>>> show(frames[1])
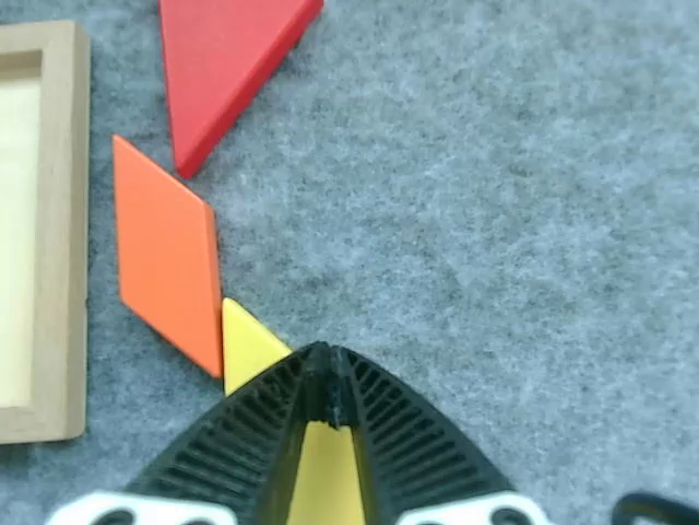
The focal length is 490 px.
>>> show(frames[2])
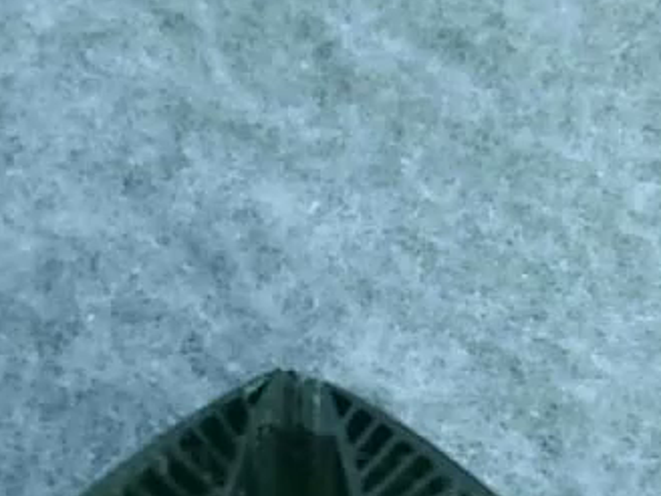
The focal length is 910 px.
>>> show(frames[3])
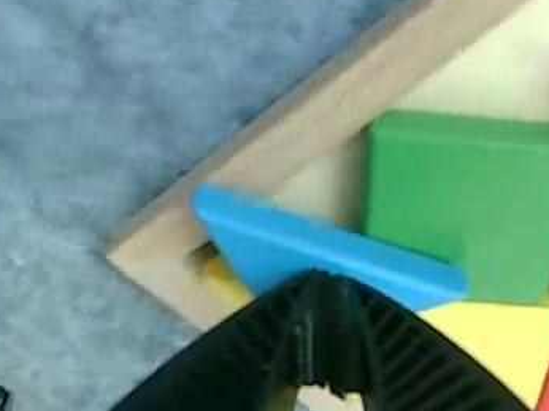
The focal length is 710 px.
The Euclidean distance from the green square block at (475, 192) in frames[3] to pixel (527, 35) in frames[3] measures 3 centimeters.
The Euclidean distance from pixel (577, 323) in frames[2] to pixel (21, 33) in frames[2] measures 10 centimeters.
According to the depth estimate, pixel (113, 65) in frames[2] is 15 centimeters from the camera.
